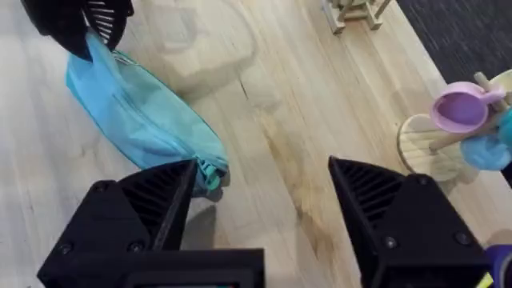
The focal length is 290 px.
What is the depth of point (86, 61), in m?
0.31
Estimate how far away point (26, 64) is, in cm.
36.5
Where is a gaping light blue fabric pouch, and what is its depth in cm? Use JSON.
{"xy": [154, 127], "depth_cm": 28.1}
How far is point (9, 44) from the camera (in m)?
0.37
